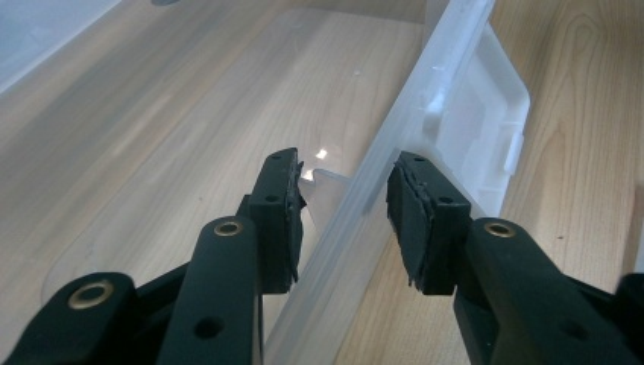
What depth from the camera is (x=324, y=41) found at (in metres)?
0.28

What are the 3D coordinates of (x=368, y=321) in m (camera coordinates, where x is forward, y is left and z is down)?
(0.157, -0.022, 0.066)

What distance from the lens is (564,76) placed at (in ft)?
0.72

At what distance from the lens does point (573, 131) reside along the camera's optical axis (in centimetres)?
19.6

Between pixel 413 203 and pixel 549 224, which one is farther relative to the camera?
pixel 549 224

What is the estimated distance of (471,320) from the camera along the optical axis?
2.77 inches

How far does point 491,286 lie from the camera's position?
62 mm

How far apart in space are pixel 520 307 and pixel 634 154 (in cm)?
19.5

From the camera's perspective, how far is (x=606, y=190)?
17.4cm

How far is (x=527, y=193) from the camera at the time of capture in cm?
17.9

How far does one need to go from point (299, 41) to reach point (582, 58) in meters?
0.21

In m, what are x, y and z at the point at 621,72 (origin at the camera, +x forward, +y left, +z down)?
(0.214, -0.196, -0.072)

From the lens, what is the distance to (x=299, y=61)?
268 mm

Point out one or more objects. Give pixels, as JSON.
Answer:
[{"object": "large transparent plastic storage box", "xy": [395, 152]}]

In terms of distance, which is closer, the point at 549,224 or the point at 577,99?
the point at 549,224

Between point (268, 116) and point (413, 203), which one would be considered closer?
point (413, 203)

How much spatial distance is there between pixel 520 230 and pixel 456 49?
0.190 feet

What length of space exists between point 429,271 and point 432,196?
0.02 m
